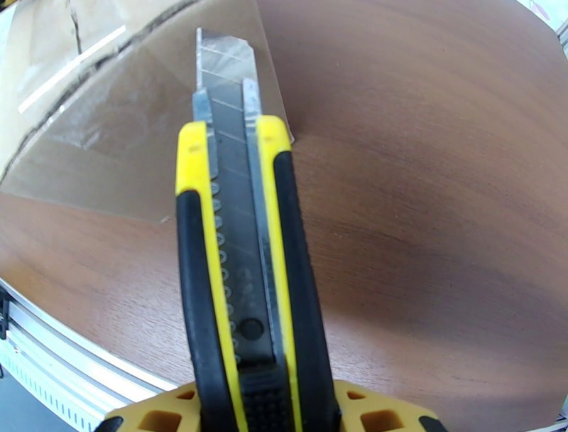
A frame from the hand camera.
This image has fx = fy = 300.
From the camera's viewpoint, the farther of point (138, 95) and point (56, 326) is point (56, 326).
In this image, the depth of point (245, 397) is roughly 6 centimetres.
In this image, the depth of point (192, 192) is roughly 7 centimetres.
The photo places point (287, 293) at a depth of 6 centimetres.
